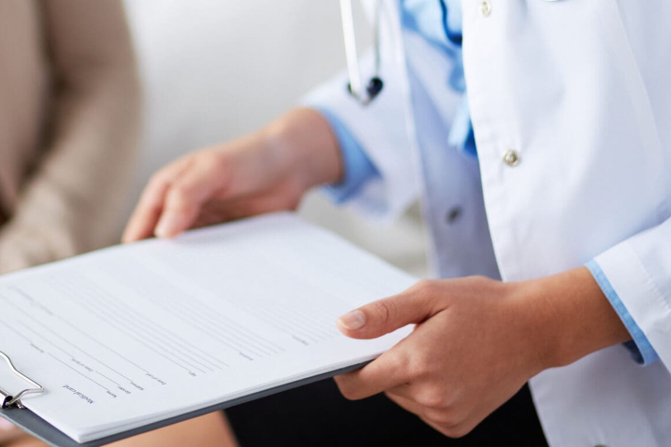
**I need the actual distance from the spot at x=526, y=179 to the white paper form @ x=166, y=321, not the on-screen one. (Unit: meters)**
~0.256 m

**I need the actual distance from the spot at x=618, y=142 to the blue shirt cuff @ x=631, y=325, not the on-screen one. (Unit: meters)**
~0.117 m

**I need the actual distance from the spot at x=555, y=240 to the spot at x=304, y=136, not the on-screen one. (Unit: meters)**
~0.278 m

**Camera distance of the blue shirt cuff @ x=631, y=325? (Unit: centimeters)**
~64.5 cm

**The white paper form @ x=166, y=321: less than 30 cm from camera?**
no

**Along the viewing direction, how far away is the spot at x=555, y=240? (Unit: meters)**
~0.693 m

